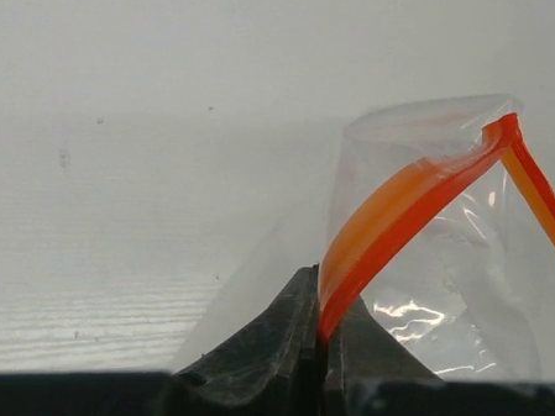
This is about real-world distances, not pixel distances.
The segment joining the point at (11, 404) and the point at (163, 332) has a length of thirteen inches.
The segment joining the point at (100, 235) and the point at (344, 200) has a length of seven inches.
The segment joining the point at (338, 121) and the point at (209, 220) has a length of five inches.
